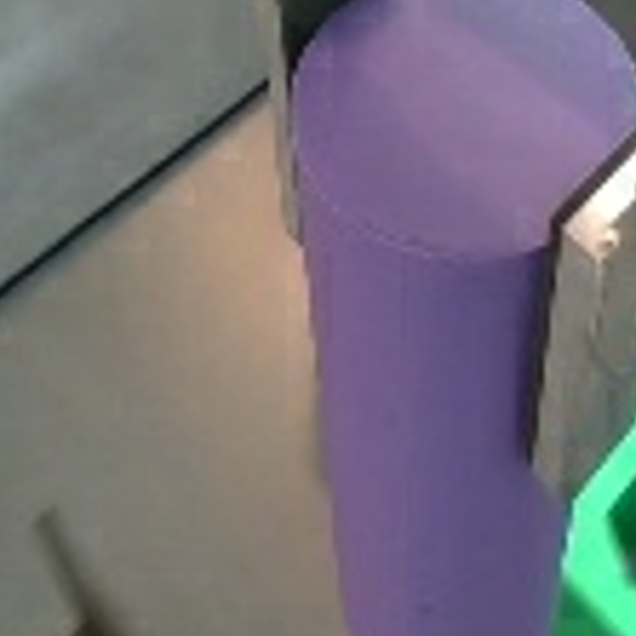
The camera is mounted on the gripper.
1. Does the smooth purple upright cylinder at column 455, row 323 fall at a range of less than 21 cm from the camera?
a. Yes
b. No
a. Yes
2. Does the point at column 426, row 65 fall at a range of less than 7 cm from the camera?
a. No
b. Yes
a. No
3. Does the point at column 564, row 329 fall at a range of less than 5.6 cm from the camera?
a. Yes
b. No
b. No
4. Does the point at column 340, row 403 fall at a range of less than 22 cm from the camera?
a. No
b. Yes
b. Yes
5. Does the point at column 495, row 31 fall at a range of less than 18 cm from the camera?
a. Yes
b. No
a. Yes
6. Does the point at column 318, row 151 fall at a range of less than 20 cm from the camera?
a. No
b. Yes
b. Yes
